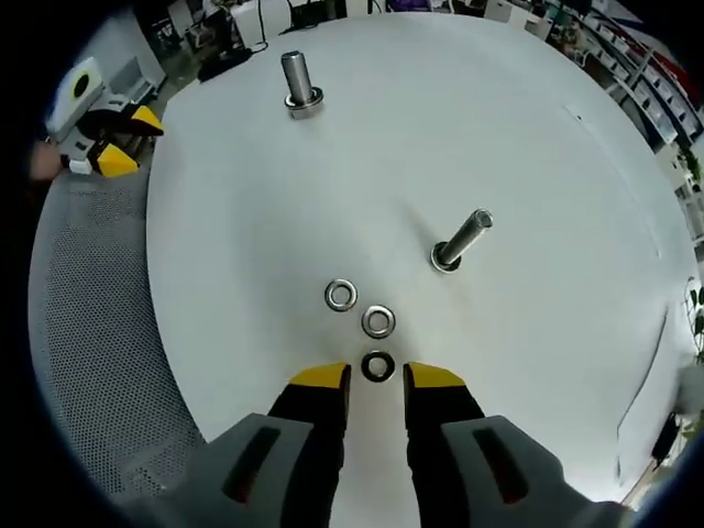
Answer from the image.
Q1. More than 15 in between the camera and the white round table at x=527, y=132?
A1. no

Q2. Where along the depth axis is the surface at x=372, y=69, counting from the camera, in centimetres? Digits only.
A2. 20.7

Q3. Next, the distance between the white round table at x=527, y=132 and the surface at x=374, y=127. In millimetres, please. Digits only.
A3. 167

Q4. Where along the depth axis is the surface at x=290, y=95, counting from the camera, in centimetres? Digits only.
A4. 17.0

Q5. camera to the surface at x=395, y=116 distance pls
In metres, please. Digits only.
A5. 0.179

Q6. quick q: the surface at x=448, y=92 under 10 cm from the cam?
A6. no

